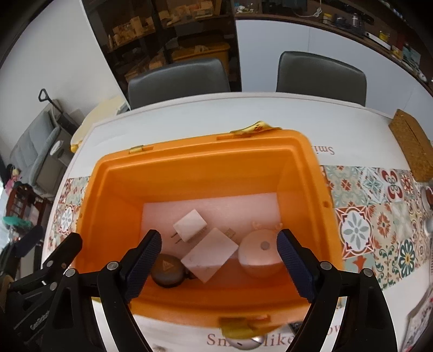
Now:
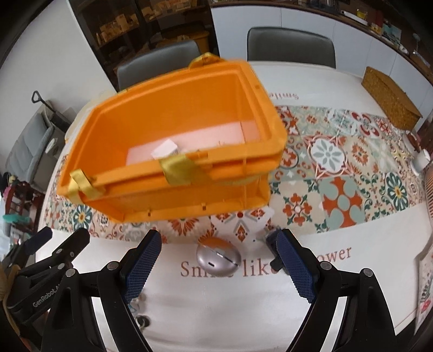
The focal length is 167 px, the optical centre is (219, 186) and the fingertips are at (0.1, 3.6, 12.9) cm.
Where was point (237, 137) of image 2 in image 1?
[273, 214]
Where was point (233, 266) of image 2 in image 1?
[257, 344]
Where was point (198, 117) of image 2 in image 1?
[231, 187]
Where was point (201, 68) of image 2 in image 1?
[247, 138]
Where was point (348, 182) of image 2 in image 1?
[368, 259]
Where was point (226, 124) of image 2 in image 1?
[260, 194]
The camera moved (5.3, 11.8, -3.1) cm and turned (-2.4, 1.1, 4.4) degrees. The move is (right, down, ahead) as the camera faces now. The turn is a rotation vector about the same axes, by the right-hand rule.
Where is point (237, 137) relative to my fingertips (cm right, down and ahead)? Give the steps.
Match in image 1: (273, 214)
Lens distortion: small
Without the rotation = (273, 214) rotated by (2.4, -1.1, -4.4) degrees = (271, 203)
Parallax in y = 203 - 137 = 66 px
Pixels from centre = 203 - 186 = 17 px
Depth = (focal length × move down - pixels from centre × move ahead) / parallax = (167 × 11.8 - 17 × (-3.1)) / 66 = (1970.6 - (-52.7)) / 66 = 2023.3 / 66 = 30.7 cm
Right of the camera ≈ 3.5 cm
Down from the camera ≈ -9.3 cm
Offset = (right, down, depth) - fingertips = (3.5, -9.3, 30.7) - (0.1, 3.6, 12.9) = (3.4, -12.9, 17.8) cm
Between the fingers? no
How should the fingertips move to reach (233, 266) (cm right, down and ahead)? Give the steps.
Match in image 1: (257, 344)
Lens distortion: too large to triangulate
Estimated depth ≈ 19.7 cm
Right of the camera ≈ 1.8 cm
Down from the camera ≈ 10.3 cm
Offset = (right, down, depth) - fingertips = (1.8, 10.3, 19.7) - (0.1, 3.6, 12.9) = (1.7, 6.7, 6.8) cm
Between the fingers? no
